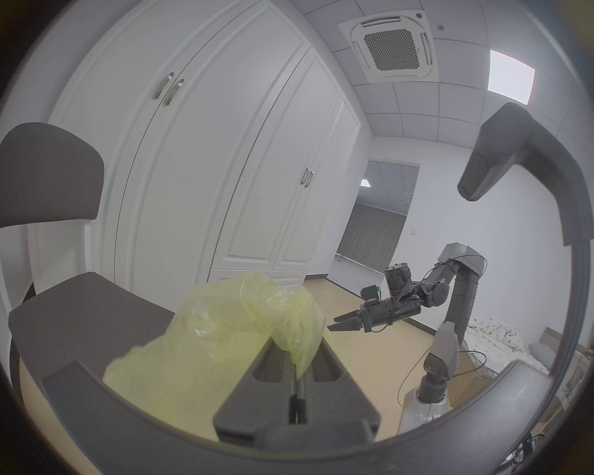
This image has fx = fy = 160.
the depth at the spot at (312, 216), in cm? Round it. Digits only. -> 110
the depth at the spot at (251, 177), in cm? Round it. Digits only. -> 68
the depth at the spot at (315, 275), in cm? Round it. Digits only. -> 267
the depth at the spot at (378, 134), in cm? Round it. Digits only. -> 254
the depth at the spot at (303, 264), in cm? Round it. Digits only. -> 123
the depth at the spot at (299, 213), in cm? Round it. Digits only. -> 100
